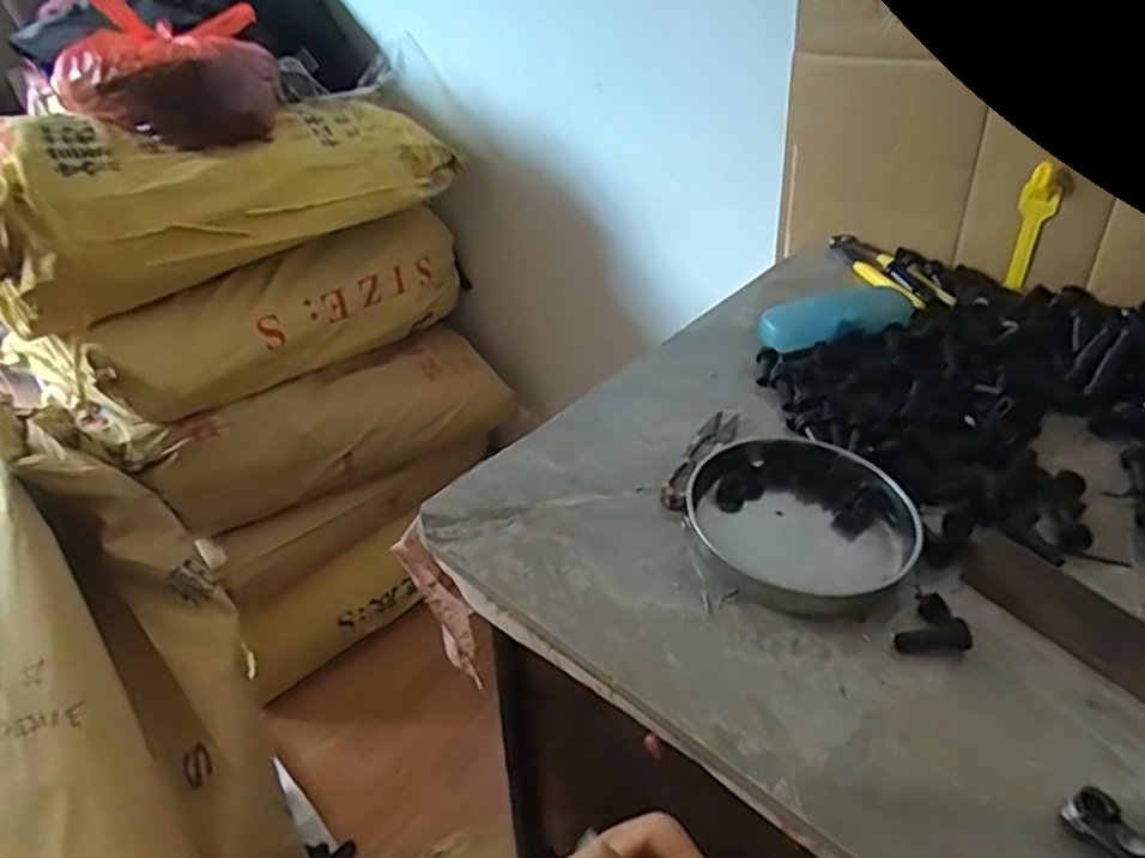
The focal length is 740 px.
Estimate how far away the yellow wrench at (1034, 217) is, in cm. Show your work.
Edge pixels: (1057, 167), (1003, 285)
True size parallel to the image plane ≈ 12.5 cm
Apparent size = √((1057 - 1003)² + (285 - 167)²) = 130 px
Depth = focal length × true size / apparent size = 740 × 12.5 / 130 = 71.2 cm
